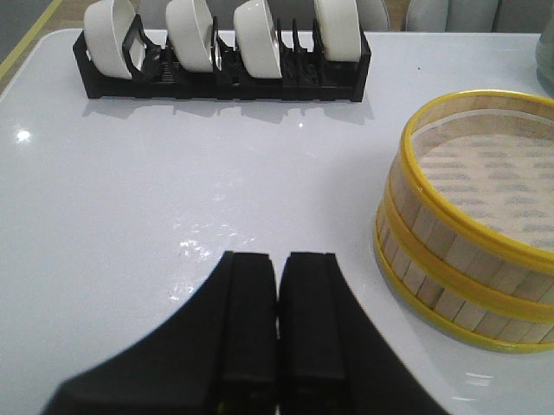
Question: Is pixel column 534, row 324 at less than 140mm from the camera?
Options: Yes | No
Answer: No

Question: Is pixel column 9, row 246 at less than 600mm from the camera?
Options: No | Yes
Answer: Yes

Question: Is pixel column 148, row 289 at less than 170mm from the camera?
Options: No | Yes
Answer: No

